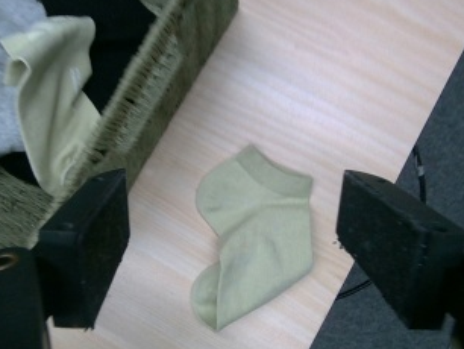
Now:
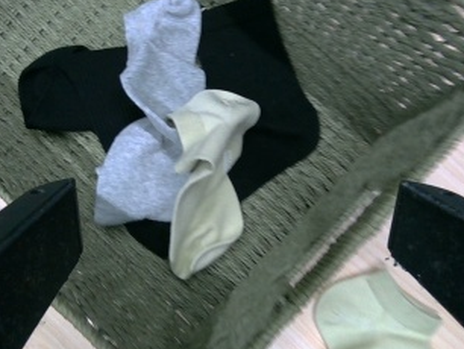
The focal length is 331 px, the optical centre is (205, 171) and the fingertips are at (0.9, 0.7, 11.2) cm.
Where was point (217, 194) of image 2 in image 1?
[79, 114]
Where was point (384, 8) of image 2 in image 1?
out of view
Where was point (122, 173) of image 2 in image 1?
out of view
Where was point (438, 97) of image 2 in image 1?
out of view
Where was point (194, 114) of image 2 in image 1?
[22, 33]
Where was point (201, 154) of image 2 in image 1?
[16, 56]
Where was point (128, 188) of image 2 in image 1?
out of view
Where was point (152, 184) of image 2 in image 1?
[7, 114]
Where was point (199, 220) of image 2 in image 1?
[65, 141]
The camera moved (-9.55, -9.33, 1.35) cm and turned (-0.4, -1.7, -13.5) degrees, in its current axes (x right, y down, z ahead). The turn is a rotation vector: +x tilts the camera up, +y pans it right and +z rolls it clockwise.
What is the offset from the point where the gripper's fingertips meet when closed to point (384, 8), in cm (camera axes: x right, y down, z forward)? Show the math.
Same point in image 1: out of view, so can't triangulate
Depth by eye ≈ 20.1 cm
Right of the camera ≈ 11.0 cm
Down from the camera ≈ -10.0 cm
From the fingertips = (right, down, depth) - fingertips = (11.0, -10.0, 20.1) - (0.9, 0.7, 11.2) = (10.1, -10.7, 8.9) cm
Between the fingers? no
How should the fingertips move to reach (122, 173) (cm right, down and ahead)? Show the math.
Same point in image 1: out of view, so can't triangulate
Depth by eye ≈ 25.1 cm
Right of the camera = (x - centre x) · depth / focal length = (122 - 205) · 25.1 / 331 = -6.3 cm
Down from the camera = (y - centre y) · depth / focal length = (173 - 171) · 25.1 / 331 = 0.2 cm
From the fingertips = (right, down, depth) - fingertips = (-6.3, 0.2, 25.1) - (0.9, 0.7, 11.2) = (-7.2, -0.5, 13.9) cm
Between the fingers? no
